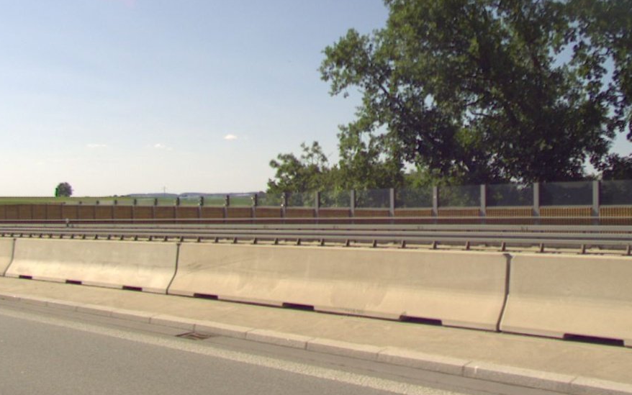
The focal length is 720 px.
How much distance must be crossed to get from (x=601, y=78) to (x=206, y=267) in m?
29.7

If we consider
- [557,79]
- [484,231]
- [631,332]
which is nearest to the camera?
[631,332]

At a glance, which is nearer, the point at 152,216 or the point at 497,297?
the point at 497,297

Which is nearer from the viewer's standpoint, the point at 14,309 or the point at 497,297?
the point at 497,297

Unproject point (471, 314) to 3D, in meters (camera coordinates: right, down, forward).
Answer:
(1.68, 1.23, 7.67)

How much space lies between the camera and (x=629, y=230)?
64.8ft

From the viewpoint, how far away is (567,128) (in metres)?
29.6

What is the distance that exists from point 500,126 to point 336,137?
357 inches

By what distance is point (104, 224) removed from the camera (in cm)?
4128

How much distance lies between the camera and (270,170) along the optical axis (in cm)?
5111

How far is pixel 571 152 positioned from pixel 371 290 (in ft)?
75.4

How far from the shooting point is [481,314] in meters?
7.57

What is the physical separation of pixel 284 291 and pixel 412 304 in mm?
2152

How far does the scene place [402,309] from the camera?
27.3ft

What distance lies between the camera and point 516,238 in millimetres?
21926

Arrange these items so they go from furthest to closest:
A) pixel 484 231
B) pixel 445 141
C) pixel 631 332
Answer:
pixel 445 141 > pixel 484 231 > pixel 631 332

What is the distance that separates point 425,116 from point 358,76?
13.4ft

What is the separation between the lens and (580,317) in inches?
271

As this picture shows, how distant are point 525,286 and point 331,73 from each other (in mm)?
25735

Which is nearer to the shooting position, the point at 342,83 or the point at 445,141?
the point at 445,141

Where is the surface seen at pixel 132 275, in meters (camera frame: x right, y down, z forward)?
(-3.11, 1.31, 12.42)

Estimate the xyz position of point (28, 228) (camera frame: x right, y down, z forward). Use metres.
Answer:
(-17.88, 1.90, 45.77)

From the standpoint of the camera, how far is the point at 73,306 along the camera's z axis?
1142 cm
